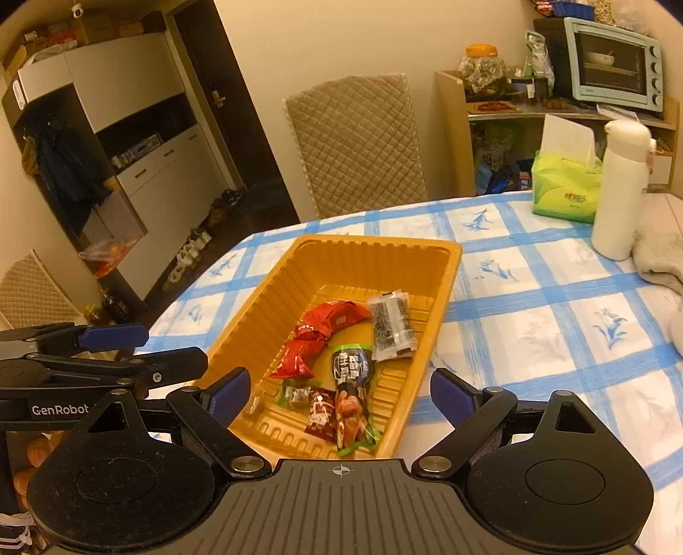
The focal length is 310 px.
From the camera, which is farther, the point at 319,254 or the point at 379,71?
the point at 379,71

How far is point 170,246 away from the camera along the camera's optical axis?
2.188m

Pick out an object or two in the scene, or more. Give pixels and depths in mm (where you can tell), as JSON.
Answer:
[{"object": "black-and-green packet", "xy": [351, 363], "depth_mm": 309}, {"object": "orange plastic tray", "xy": [444, 294], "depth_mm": 280}, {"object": "white bottle", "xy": [619, 187]}, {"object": "green tissue box", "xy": [565, 187], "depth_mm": 366}]

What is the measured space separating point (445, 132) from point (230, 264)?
0.997 m

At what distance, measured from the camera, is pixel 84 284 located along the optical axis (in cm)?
166.3

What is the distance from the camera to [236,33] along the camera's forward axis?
90.9 cm

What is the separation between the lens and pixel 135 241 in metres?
1.897

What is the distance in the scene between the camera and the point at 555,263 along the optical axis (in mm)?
348

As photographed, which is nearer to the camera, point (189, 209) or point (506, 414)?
point (506, 414)

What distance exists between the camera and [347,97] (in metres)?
0.921

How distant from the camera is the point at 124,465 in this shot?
0.047 meters

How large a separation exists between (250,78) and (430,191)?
91.4cm

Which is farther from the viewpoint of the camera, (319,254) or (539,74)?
(539,74)

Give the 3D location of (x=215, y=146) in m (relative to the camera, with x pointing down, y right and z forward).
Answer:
(-1.440, -1.210, 2.676)

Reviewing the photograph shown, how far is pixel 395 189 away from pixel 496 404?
3.653ft

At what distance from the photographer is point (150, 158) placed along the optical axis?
6.391 feet

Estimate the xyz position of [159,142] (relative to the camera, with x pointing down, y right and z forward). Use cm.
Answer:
(-131.3, -156.8, 219.5)

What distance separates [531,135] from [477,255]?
106.0 cm
